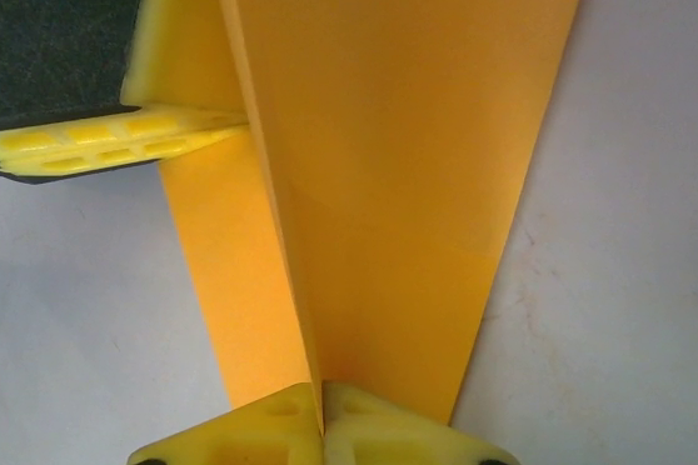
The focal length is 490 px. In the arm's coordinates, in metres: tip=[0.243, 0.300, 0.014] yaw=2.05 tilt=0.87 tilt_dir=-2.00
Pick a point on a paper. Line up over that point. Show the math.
Paper: at (419, 133)
Spot straight below the gripper: (338, 404)
Error right in the image ~ 0.024 m
Error up in the image ~ 0.048 m
Image right, in the arm's axes = (cos(yaw), sin(yaw)) = (cos(2.05), sin(2.05)) = (-0.461, 0.887)
Image up, in the arm's axes = (-sin(yaw), cos(yaw)) = (-0.887, -0.461)
Move = error right * image right + error up * image up = 0.024 * (-0.461, 0.887) + 0.048 * (-0.887, -0.461) = (-0.054, -0.001) m
Goal = tip + move = (0.243, 0.300) + (-0.054, -0.001) = (0.189, 0.299) m
Distance to move = sqrt((-0.054)**2 + (-0.001)**2) = 0.054 m
Lined up to begin with (within 0.02 m)? 0.054 >= 0.02, so no
